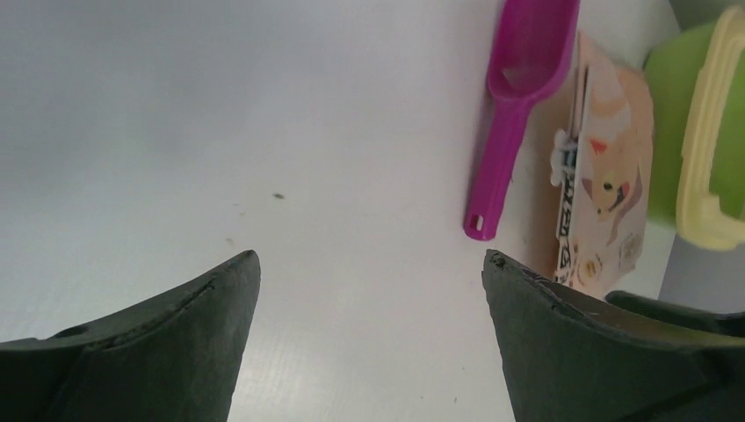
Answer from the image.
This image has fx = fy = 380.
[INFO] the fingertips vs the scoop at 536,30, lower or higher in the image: Lower
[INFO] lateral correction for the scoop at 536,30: Right
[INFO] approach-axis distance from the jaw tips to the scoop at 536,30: 0.20 metres
